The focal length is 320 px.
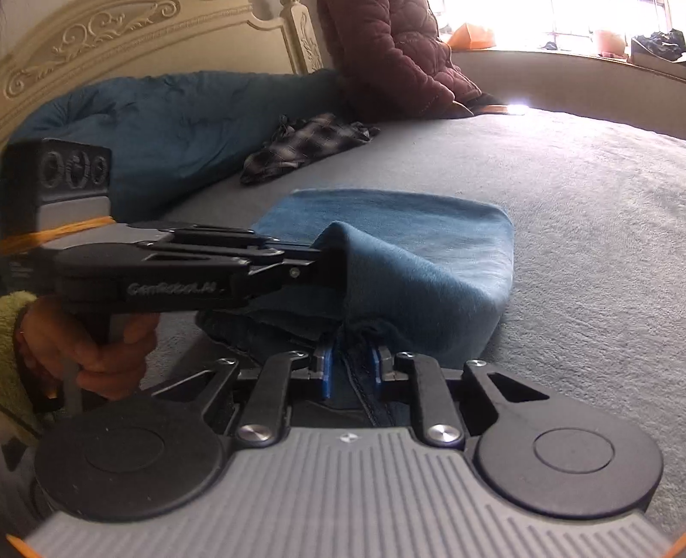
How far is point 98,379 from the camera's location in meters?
0.14

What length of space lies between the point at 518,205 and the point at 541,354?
0.22m

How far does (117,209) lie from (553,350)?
2.269 ft

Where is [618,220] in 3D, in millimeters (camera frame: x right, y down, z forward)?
(308, -59, 269)

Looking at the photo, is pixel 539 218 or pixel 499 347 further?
pixel 539 218

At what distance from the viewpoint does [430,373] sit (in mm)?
87

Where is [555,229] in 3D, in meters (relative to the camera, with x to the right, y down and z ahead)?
(0.217, -0.045, 0.286)

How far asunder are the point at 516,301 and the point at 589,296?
67mm

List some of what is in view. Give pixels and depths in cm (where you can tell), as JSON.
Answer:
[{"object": "grey bed", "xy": [579, 193], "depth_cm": 33.4}, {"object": "maroon jacket", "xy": [386, 56], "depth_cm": 65.1}, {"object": "plaid cloth", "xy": [309, 146], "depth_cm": 60.2}, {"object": "blue duvet", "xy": [172, 125]}]

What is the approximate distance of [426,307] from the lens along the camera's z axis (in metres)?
0.14

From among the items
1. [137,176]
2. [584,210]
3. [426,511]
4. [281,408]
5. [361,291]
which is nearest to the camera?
[426,511]

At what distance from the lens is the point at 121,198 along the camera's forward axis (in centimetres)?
49.3

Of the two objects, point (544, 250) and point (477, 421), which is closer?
point (477, 421)

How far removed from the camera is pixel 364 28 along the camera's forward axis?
2.033ft

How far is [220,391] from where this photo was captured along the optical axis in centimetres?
7.3

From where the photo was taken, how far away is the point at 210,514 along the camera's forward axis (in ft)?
0.12

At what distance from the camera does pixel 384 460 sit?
0.169 feet

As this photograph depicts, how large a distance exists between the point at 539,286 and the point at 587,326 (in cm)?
5.6
